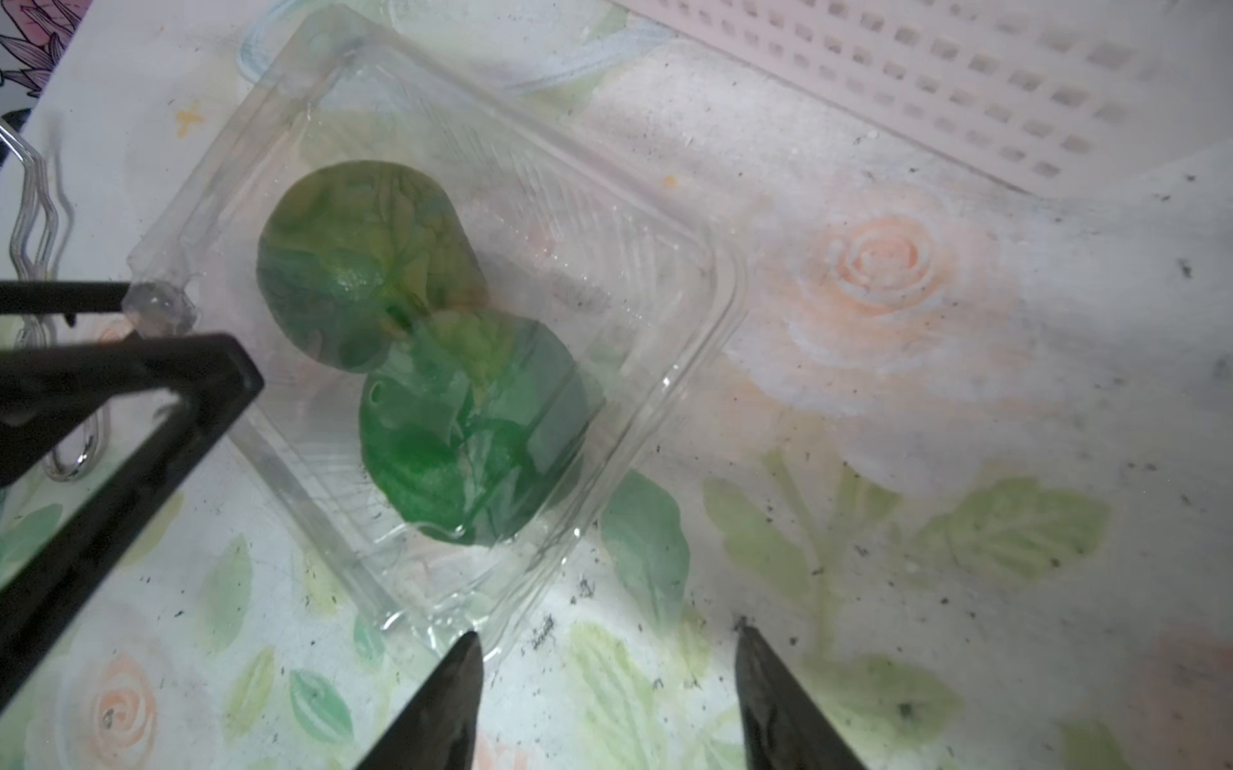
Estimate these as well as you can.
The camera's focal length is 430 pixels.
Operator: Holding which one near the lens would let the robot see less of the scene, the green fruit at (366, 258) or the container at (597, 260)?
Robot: The container
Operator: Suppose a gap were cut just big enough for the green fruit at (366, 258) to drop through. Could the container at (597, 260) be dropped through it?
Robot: No
